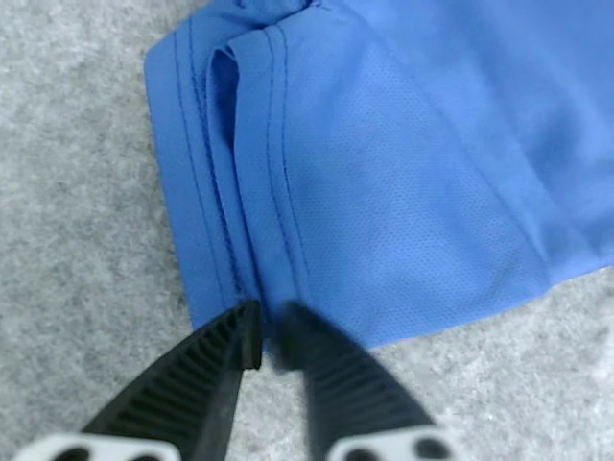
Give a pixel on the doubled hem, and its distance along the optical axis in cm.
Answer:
(260, 221), 13.2 cm

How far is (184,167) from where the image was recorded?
0.438 feet

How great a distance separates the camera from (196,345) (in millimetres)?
104

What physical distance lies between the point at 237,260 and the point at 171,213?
27 millimetres

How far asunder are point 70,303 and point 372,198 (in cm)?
9.9

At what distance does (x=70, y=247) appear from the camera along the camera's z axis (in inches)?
5.36

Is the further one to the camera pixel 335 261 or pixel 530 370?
pixel 530 370

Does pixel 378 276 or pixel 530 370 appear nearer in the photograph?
pixel 378 276

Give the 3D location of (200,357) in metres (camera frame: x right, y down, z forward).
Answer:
(-0.023, 0.030, 0.100)

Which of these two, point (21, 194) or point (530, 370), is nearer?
point (21, 194)

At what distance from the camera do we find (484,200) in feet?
0.48

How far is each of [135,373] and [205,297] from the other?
0.04 m

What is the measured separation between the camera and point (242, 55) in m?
0.14

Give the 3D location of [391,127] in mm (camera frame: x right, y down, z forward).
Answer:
(30, -32, 142)

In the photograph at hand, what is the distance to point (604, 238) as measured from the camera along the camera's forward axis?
15.3 cm

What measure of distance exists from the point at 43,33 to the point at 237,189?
84mm

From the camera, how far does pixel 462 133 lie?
149mm

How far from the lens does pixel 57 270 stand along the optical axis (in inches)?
5.28
